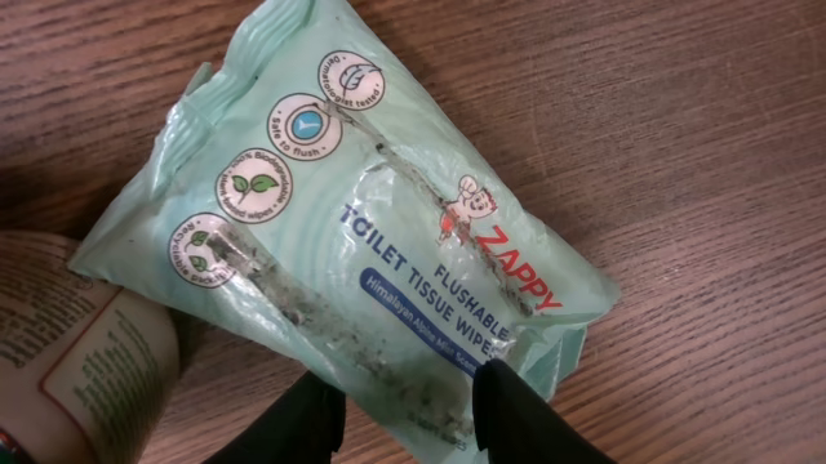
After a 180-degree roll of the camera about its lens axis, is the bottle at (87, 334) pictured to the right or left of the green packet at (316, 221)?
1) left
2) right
2
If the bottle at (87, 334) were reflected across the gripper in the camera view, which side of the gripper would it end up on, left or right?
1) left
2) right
2
